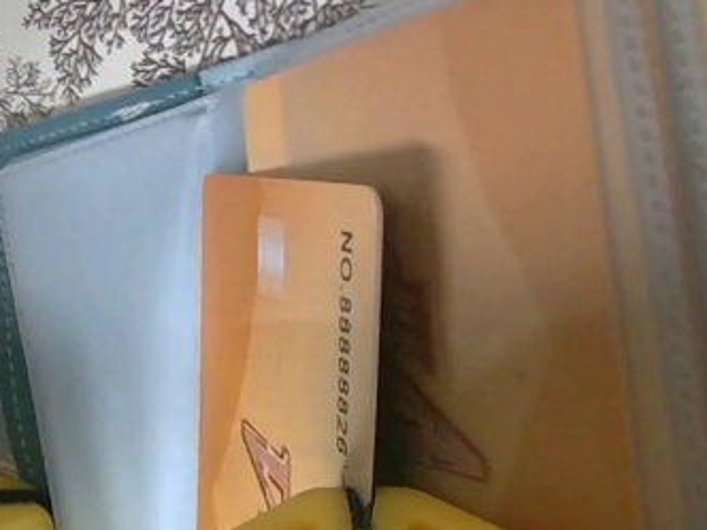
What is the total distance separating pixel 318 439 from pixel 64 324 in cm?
7.1

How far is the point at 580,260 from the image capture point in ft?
0.265

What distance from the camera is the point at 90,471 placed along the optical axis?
6.01 inches

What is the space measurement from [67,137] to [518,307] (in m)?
0.102

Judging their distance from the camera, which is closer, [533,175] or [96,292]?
[533,175]

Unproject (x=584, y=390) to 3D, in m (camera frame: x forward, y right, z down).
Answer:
(0.082, 0.023, 0.012)

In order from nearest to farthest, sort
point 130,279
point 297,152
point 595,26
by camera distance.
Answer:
point 595,26 < point 297,152 < point 130,279

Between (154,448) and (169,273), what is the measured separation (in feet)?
0.101

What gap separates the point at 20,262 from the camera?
0.523 feet

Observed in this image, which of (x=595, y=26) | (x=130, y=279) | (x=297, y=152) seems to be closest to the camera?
(x=595, y=26)

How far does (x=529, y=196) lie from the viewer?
0.272ft

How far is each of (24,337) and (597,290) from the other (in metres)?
0.118

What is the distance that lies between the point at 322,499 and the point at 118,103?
0.088 meters

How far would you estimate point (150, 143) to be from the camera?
0.456 feet

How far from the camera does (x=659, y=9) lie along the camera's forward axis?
0.076 meters

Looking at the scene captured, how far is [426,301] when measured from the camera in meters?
0.094

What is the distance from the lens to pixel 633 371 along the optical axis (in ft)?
0.262

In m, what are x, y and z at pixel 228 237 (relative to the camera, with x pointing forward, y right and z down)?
(0.118, -0.018, -0.004)

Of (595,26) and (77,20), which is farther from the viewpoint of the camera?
(77,20)

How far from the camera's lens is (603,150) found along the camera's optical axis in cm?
7.8

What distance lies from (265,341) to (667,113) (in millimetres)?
59

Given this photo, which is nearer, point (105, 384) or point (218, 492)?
point (218, 492)

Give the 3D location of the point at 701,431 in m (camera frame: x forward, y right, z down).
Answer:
(0.080, 0.033, 0.016)
